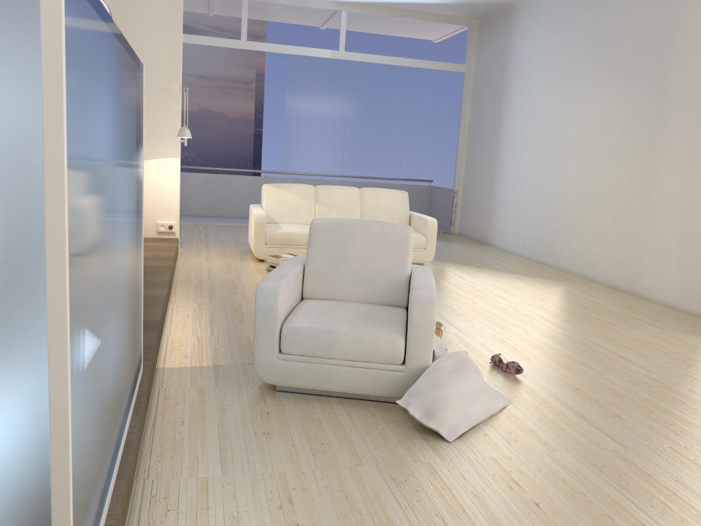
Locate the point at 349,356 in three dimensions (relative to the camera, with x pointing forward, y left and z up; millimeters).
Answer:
(3056, 5, -470)

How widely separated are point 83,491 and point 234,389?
179 cm

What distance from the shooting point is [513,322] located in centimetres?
487

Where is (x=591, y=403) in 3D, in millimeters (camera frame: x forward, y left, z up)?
(3277, -1302, -759)

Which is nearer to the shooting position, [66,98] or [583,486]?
[66,98]

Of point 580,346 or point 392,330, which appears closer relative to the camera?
point 392,330

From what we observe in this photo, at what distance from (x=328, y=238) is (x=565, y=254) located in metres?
4.83

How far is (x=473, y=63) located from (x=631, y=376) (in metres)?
7.60

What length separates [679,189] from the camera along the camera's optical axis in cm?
578

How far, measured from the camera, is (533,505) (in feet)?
7.37

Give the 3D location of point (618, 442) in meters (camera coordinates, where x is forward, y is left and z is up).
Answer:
(2.83, -1.25, -0.83)

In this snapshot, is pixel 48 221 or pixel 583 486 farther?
pixel 583 486

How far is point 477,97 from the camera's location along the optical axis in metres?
10.0

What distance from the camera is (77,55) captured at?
1202 millimetres

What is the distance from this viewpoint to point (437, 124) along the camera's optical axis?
33.7 feet

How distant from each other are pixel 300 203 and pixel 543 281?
2964mm

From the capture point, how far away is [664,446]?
282cm

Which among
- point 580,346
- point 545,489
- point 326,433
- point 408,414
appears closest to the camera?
point 545,489

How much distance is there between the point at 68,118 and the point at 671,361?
415 cm

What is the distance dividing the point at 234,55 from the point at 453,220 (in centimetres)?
819

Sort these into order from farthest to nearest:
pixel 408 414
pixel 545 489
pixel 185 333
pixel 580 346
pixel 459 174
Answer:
pixel 459 174
pixel 580 346
pixel 185 333
pixel 408 414
pixel 545 489

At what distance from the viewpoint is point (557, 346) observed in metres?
4.30

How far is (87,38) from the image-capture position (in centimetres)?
132
